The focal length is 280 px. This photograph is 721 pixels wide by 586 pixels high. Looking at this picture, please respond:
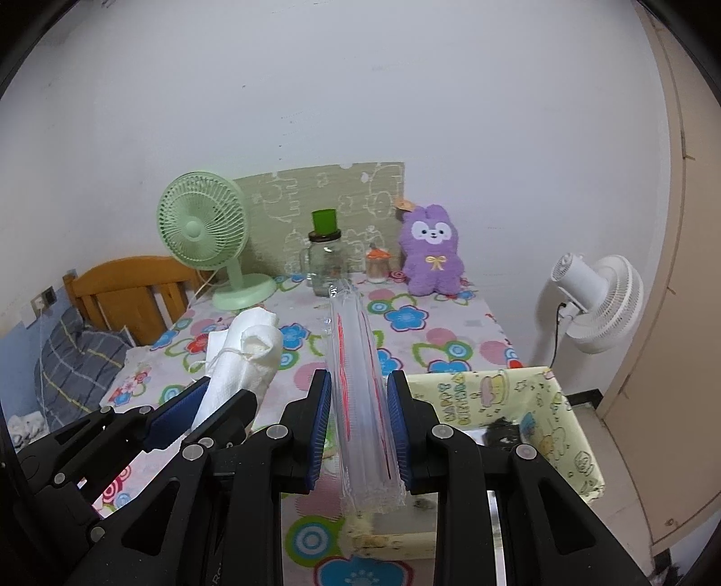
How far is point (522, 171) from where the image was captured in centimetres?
56.4

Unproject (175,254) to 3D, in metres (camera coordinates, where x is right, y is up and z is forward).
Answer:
(-0.400, 0.120, 0.505)

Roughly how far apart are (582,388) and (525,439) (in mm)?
1153

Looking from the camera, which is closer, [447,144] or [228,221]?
[228,221]

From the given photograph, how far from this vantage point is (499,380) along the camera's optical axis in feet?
0.79

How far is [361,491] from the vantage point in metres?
0.09

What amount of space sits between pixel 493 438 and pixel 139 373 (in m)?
0.58

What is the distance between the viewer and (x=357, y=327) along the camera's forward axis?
12.5 centimetres

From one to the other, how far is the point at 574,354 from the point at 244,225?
1200 millimetres

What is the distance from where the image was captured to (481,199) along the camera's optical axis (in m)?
0.62

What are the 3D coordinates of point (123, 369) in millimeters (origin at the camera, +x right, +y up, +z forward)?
(-630, -163, 534)

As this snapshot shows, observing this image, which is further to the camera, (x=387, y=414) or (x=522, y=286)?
(x=522, y=286)

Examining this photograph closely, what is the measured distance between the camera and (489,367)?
0.38m

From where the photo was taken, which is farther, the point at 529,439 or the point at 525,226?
the point at 525,226

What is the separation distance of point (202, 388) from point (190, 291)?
807mm

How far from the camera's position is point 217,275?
2.478ft

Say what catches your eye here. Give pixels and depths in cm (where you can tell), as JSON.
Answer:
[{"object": "clear zip bag", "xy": [360, 383]}, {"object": "whole yellow birthday box", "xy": [554, 405], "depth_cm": 20.5}]

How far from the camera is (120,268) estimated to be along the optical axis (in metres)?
0.71
